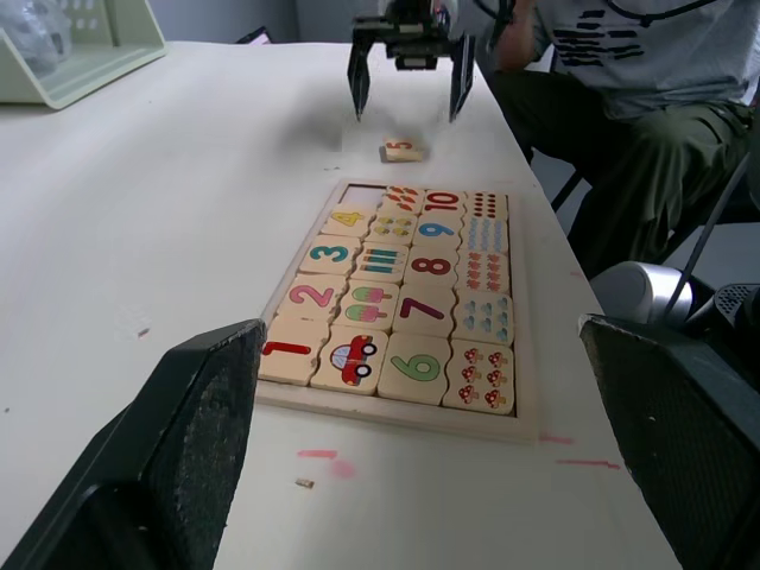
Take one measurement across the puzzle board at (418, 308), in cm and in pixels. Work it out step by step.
True size: about 12.8 cm
Opposite edges: (272, 297), (527, 317)
Size in the image = sqrt((527 - 272)^2 + (317 - 297)^2) = 256 px
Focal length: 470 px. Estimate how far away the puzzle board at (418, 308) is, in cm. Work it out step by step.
Depth = focal length * true size / size in the image = 470 * 12.8 / 256 = 23.5 cm
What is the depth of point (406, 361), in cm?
20.3
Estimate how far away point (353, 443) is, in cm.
17.7
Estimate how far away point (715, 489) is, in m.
0.063
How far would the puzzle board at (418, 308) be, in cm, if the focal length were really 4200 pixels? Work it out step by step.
Depth = focal length * true size / size in the image = 4200 * 12.8 / 256 = 210.0 cm
